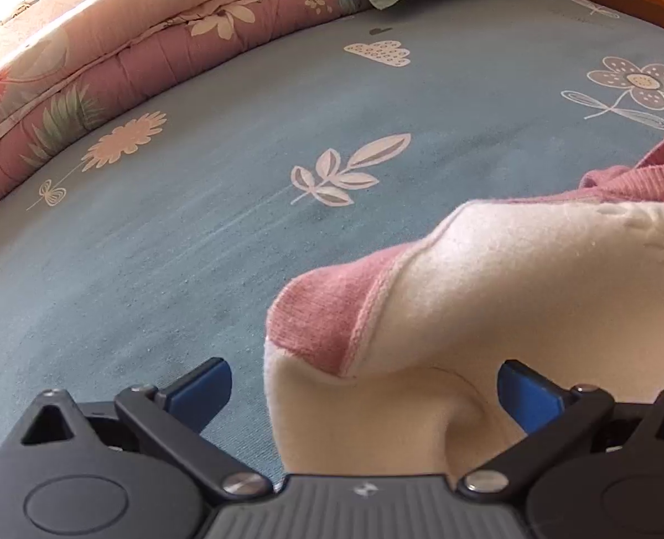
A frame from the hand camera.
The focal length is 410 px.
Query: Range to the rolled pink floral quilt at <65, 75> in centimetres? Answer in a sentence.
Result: The range from the camera to the rolled pink floral quilt at <65, 75> is 55.5 cm.
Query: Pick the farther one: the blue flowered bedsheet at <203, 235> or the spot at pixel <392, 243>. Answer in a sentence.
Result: Looking at the blue flowered bedsheet at <203, 235> and the spot at pixel <392, 243>, the one further back is the blue flowered bedsheet at <203, 235>.
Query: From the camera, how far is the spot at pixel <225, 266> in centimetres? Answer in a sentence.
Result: The image puts the spot at pixel <225, 266> at a depth of 31.3 cm.
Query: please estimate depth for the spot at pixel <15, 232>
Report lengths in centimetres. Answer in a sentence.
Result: In camera coordinates, the spot at pixel <15, 232> has a depth of 46.0 cm.
